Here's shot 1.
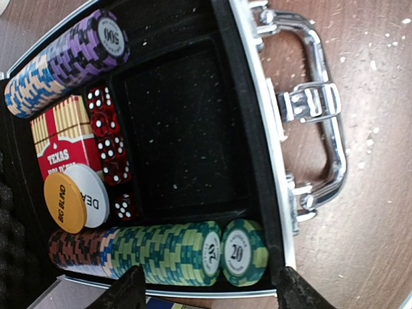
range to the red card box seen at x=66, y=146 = 5.5 in
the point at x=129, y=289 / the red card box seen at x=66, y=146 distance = 4.5 in
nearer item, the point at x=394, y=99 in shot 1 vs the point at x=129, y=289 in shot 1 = the point at x=129, y=289 in shot 1
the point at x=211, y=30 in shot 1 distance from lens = 4.7 in
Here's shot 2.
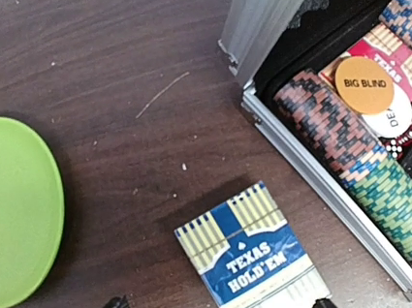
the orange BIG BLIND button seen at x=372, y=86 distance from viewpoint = 8.4 in
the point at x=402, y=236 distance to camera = 7.1 in
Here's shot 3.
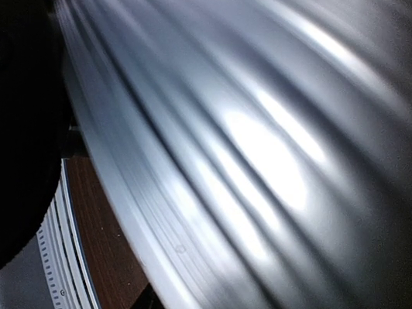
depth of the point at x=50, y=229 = 15.3 in
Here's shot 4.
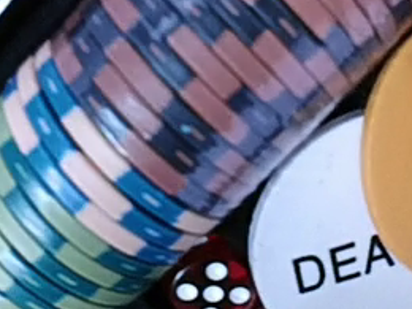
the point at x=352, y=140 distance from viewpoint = 3.2 in
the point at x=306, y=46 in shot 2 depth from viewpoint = 8.5 in
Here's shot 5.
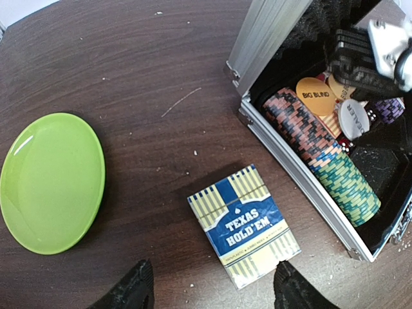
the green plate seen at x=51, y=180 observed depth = 7.5 in
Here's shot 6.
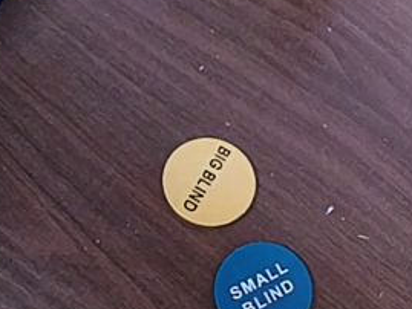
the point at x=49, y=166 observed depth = 10.1 in
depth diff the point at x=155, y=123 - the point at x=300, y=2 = -2.0 in
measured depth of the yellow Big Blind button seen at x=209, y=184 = 10.3 in
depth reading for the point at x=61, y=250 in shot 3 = 14.4 in
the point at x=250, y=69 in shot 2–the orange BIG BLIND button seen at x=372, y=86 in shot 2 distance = 3.9 in
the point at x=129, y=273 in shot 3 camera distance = 11.7 in
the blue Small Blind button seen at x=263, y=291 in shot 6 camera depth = 9.6 in
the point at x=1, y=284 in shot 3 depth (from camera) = 18.9 in
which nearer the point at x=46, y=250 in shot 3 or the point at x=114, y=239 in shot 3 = the point at x=114, y=239 in shot 3
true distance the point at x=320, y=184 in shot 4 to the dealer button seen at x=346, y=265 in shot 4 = 0.6 in
